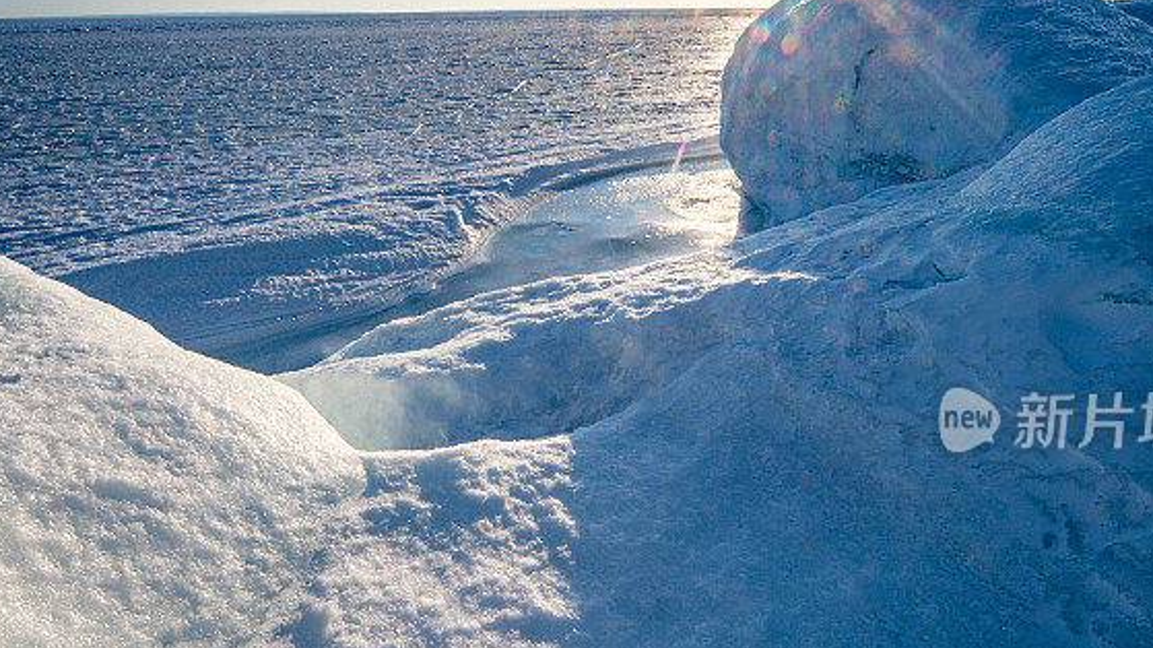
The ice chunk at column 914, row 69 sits 3.8 metres from the camera.
